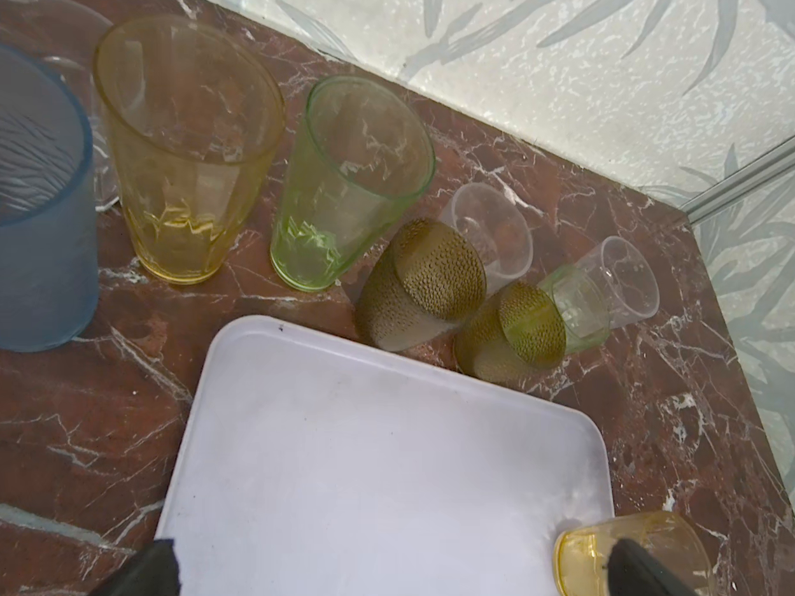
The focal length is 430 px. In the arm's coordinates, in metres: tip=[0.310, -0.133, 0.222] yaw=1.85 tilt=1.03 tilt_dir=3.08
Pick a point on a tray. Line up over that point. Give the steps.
Tray: at (369, 470)
Spot straight below the gripper: (229, 558)
Gap right in the picture ≈ 0.091 m
Gap up in the picture ≈ 0.054 m
Picture right, in the arm's axes = (cos(yaw), sin(yaw)) = (cos(1.85), sin(1.85)) = (-0.276, 0.961)
Picture up, in the arm's axes = (-sin(yaw), cos(yaw)) = (-0.961, -0.276)
Move = gap right × picture right + gap up × picture up = 0.091 × (-0.276, 0.961) + 0.054 × (-0.961, -0.276) = (-0.077, 0.073) m
New position = tip + move = (0.310, -0.133) + (-0.077, 0.073) = (0.233, -0.060) m
Distance to move = √((-0.077)² + 0.073²) = 0.106 m
Lined up to begin with (within 0.02 m)? 0.106 ≥ 0.02, so no
